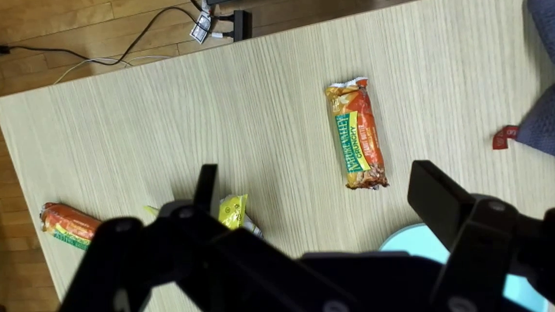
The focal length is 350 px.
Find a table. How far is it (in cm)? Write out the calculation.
Position in the image: (167, 126)
Edge pixels: (30, 211), (536, 94)
Apparent size = √((536 - 30)² + (211 - 94)²) = 519 px
Physical size ≈ 65.5 cm
Distance = focal length × physical size / apparent size = 350 × 65.5 / 519 = 44.2 cm
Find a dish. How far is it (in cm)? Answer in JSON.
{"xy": [415, 243], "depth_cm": 41.5}
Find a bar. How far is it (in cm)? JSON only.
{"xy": [357, 136], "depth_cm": 37.9}
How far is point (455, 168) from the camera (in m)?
0.394
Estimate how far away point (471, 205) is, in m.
0.118
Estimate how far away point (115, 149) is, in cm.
47.3
